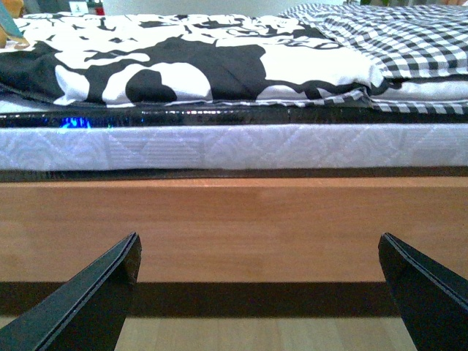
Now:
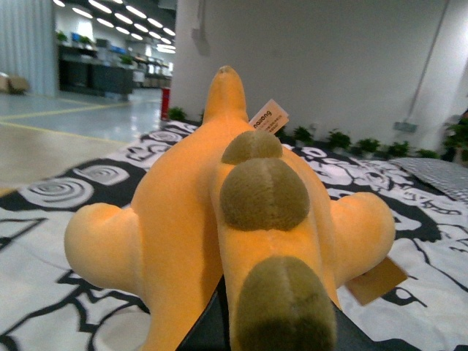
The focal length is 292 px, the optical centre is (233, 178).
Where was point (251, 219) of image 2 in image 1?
moved
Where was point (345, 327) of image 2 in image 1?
on the gripper
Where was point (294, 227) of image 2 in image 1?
out of view
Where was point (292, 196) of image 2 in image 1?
moved
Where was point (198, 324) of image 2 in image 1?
on the gripper
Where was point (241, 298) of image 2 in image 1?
on the gripper
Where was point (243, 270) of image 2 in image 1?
moved
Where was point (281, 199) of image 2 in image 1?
out of view
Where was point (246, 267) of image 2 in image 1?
moved
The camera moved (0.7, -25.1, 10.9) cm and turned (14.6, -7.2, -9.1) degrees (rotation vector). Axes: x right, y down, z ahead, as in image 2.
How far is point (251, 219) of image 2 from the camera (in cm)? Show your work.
Same point in image 1: it moved, so can't triangulate
Depth ~ 6.6 cm
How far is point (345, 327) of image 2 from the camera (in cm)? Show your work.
Same point in image 1: it moves with the camera, so can't triangulate
Depth ~ 6.0 cm
